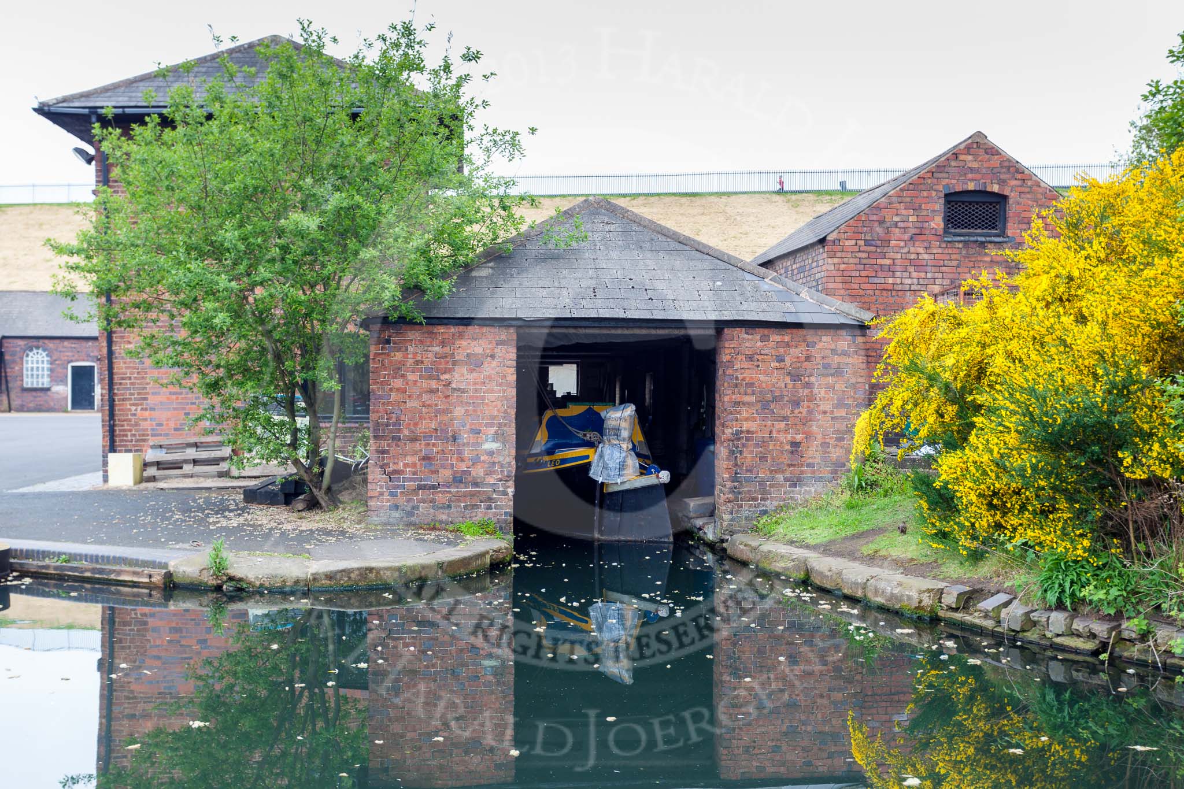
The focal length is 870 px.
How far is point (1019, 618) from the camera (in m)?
7.172
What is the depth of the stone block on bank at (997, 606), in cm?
746.9
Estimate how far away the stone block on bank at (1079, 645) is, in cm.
677.7
